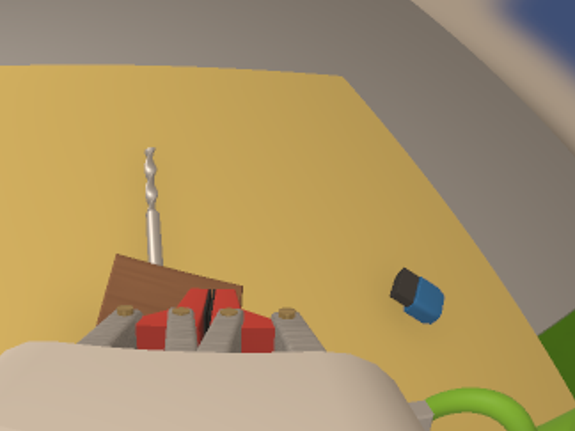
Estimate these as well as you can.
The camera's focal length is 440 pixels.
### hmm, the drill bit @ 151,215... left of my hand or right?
left

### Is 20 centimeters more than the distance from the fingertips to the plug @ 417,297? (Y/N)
Y

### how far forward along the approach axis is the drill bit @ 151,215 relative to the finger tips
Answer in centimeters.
around 10.1 centimeters

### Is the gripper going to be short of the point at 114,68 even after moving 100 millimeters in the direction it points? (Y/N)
Y

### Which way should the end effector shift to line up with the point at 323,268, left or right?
right

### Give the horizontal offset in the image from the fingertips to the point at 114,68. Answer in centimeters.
9.4 centimeters left

